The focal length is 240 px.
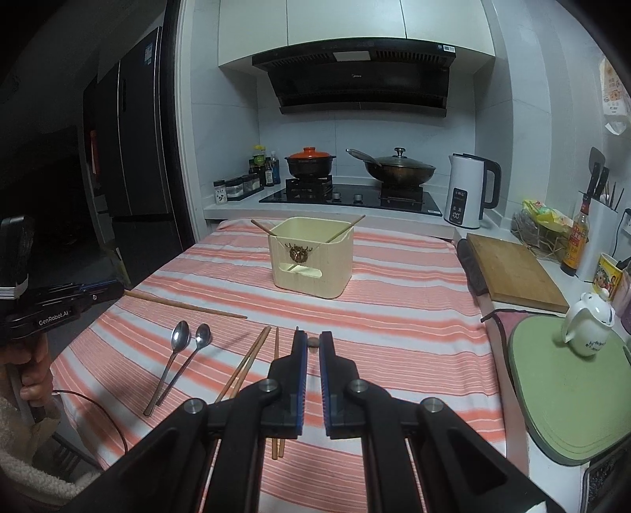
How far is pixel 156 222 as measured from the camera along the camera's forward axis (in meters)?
1.073

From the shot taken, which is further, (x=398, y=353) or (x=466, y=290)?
(x=466, y=290)

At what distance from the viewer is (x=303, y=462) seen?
0.219 m

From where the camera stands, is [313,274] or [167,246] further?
[167,246]

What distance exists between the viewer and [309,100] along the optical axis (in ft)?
3.410

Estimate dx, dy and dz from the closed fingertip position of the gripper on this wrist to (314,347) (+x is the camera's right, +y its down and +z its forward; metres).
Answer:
(0.004, 0.087, 0.255)

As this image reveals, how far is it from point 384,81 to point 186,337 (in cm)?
123.9

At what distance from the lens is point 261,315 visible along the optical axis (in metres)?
0.459

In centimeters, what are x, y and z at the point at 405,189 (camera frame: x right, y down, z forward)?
(40.0, -35.2, 93.0)

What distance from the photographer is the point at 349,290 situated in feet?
1.700

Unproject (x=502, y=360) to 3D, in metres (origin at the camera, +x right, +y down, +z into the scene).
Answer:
(0.289, 0.133, 0.263)

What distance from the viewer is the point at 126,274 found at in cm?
161.0

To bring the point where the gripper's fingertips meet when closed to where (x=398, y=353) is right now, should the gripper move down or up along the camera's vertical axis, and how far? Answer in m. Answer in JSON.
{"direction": "down", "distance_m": 0.094}

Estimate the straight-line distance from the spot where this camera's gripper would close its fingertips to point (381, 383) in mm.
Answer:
243

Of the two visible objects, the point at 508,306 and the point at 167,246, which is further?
the point at 167,246

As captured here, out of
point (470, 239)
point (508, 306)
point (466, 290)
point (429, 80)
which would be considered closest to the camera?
point (508, 306)

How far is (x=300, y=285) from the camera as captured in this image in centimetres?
51.0

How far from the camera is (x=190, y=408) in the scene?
6.1 cm

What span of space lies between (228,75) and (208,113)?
0.960 ft

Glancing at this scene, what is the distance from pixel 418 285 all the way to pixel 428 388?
0.271 m

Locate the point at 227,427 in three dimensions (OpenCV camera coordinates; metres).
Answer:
(-0.024, 0.045, 0.056)

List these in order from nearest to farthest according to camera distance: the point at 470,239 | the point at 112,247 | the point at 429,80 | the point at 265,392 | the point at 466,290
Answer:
the point at 265,392
the point at 466,290
the point at 470,239
the point at 429,80
the point at 112,247

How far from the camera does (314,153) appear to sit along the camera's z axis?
3.331ft

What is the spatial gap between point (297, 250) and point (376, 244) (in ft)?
1.100

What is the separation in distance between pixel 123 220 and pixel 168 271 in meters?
1.068

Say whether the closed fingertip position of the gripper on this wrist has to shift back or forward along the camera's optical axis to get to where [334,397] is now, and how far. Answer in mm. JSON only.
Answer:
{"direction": "back", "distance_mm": 55}

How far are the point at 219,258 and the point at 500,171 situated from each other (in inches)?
36.37
